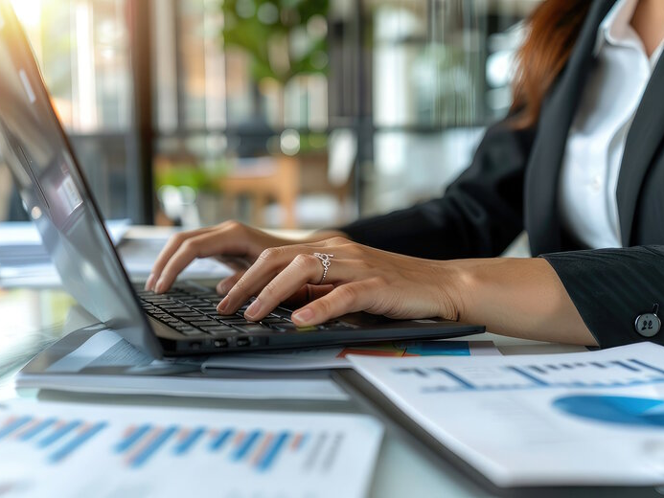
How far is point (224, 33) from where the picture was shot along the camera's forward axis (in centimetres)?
488

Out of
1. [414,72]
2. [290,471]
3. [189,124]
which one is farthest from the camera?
[414,72]

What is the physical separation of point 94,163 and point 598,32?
13.0ft

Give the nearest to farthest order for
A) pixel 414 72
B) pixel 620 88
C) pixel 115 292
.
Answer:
pixel 115 292, pixel 620 88, pixel 414 72

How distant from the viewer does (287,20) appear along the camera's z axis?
4895mm

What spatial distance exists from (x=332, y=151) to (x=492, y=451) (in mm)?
5366

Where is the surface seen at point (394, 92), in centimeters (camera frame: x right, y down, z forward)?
(46, -116, 547)

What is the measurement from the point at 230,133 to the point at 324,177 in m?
1.36

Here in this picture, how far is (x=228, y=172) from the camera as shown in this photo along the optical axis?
18.2ft

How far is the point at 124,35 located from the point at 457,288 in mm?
4249

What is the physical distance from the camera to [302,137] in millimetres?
5365

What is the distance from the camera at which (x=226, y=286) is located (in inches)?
31.3

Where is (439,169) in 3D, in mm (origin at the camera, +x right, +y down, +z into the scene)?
(743, -554, 5117)

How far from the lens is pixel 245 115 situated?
5951mm

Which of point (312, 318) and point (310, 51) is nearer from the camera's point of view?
point (312, 318)

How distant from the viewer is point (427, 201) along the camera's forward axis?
50.7 inches

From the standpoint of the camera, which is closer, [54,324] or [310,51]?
[54,324]

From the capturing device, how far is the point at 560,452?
331mm

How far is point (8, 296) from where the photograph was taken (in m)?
0.91

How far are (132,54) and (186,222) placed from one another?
161 centimetres

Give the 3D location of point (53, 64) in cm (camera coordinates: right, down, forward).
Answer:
(-175, -116, 461)

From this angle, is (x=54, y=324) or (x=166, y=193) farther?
(x=166, y=193)

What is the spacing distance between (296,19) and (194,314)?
4567 millimetres
